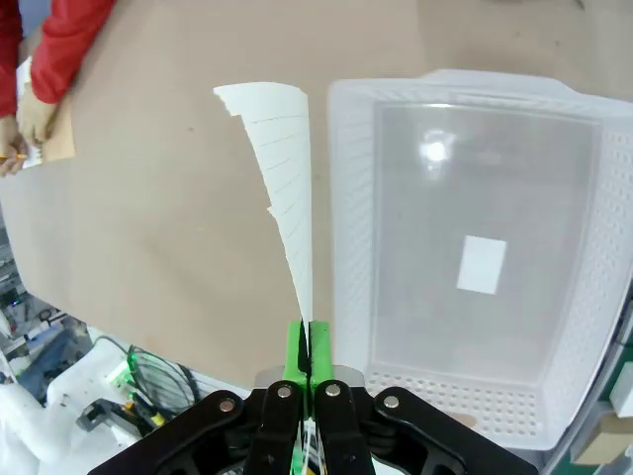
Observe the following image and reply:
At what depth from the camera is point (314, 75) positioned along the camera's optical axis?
0.943ft

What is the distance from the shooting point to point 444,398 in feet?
1.023

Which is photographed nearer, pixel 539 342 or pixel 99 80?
pixel 539 342

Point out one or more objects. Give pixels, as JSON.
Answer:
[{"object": "paper", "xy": [284, 178]}]

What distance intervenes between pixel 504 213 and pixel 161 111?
367 millimetres

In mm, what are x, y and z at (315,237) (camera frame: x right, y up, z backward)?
(-2, 8, -343)

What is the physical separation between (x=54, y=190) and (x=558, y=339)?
759mm

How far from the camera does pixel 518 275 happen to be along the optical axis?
0.904ft

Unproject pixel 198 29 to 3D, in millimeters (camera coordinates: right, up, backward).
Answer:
(-123, 224, -311)

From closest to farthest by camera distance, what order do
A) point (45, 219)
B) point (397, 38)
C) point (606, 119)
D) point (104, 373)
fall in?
point (606, 119) → point (397, 38) → point (45, 219) → point (104, 373)

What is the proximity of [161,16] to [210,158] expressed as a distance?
184 mm

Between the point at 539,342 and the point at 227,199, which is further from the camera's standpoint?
the point at 227,199

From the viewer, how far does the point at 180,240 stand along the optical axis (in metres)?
0.417

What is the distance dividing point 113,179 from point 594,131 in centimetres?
54.7

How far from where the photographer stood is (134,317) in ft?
1.724

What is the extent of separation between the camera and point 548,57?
0.207 m

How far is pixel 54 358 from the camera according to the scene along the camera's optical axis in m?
2.252

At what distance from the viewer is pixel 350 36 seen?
0.263 meters
